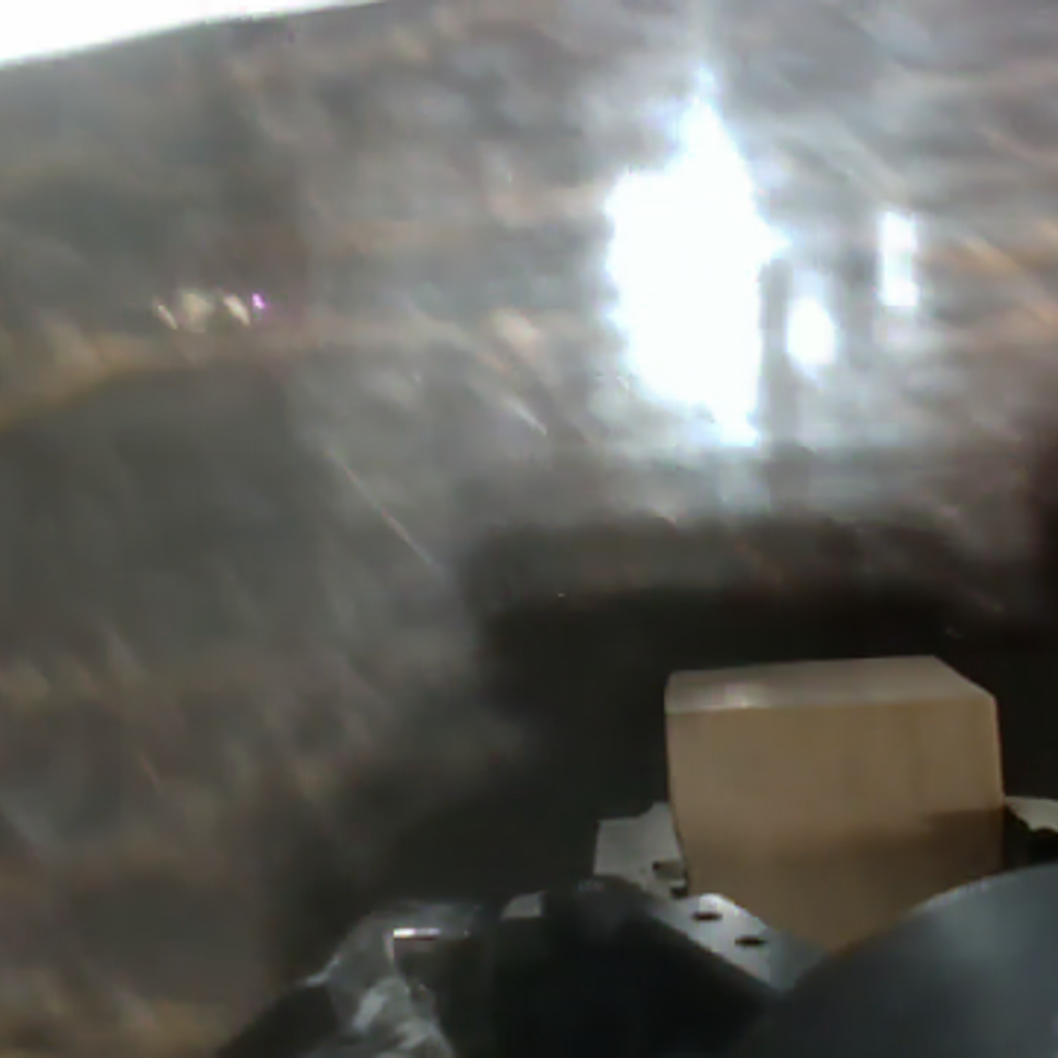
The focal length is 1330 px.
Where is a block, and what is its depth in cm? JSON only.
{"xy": [833, 753], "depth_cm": 18.0}
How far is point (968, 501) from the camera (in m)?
0.268
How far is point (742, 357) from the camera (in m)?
0.266
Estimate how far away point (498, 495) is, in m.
0.270
